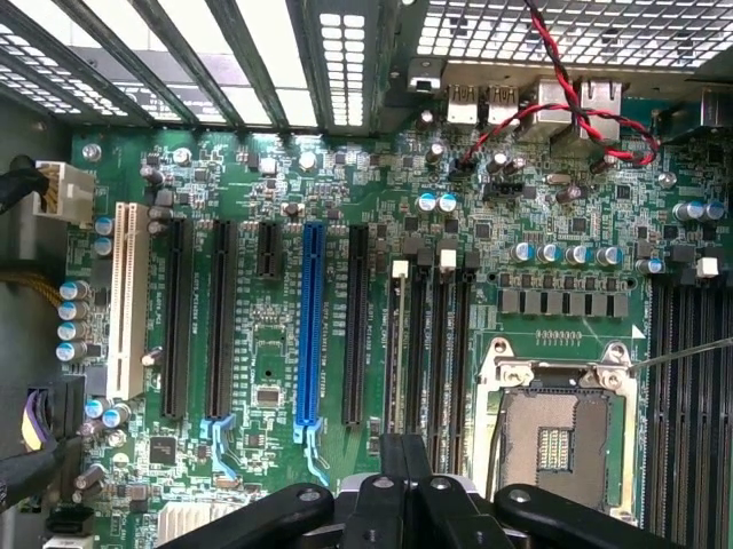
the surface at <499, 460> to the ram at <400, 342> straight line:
73 millimetres
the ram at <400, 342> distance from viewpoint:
208 millimetres
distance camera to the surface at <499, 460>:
210 millimetres
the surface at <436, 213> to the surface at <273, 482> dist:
147 millimetres
